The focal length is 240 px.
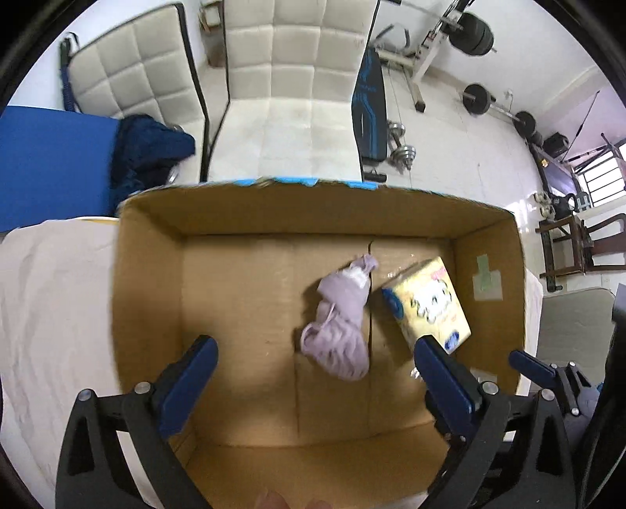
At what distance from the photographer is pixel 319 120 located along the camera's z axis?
0.622 metres

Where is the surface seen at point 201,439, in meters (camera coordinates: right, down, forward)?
(-0.128, 0.195, 0.193)

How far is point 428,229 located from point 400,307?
0.292 feet

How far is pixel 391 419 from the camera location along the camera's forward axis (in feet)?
0.758

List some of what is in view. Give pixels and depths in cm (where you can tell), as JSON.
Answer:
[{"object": "blue mat", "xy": [51, 165]}, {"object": "yellow tissue pack", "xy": [428, 303], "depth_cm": 19.8}, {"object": "crumpled lilac cloth", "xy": [344, 313], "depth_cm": 20.0}, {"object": "open cardboard box", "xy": [148, 282], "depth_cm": 15.5}]

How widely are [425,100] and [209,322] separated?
5.923ft

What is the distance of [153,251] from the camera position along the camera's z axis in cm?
16.0

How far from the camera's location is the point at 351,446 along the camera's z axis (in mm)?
207

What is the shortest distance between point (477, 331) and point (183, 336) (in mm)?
311

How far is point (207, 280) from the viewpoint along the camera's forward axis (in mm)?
223

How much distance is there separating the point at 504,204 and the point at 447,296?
1.605m

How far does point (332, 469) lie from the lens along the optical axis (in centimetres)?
16.8

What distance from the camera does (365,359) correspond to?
0.666 ft

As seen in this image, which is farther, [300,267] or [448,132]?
[448,132]

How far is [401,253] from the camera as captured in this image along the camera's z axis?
0.257m

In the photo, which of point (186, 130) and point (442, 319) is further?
point (186, 130)

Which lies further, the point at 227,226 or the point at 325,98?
the point at 325,98

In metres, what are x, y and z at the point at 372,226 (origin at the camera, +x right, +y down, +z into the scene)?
(0.055, -0.037, 0.225)
